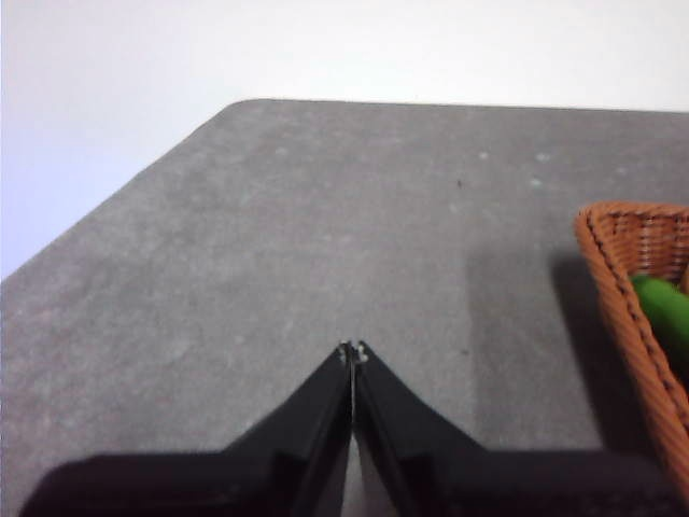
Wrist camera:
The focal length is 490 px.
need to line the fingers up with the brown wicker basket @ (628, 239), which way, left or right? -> right
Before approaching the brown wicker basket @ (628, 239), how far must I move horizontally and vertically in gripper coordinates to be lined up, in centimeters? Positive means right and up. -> [18.1, -3.0]
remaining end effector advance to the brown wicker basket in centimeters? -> 19.3
